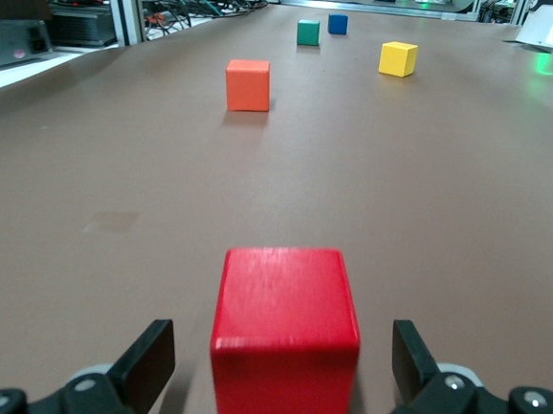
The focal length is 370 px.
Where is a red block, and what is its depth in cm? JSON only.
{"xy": [286, 332], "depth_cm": 12.4}
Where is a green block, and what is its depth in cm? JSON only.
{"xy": [307, 27], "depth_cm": 85.3}
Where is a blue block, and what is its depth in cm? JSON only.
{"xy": [337, 22], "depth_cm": 105.2}
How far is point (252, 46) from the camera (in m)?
0.818
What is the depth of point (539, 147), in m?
0.407
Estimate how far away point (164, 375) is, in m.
0.142
